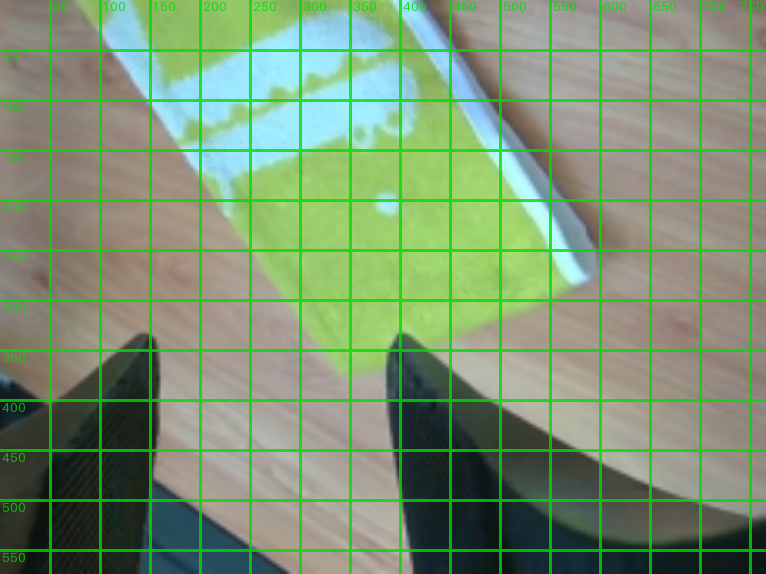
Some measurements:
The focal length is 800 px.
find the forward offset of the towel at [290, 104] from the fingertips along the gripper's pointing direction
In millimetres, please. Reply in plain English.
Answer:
The approach depth from the fingertips to the towel at [290, 104] is about 164 mm.
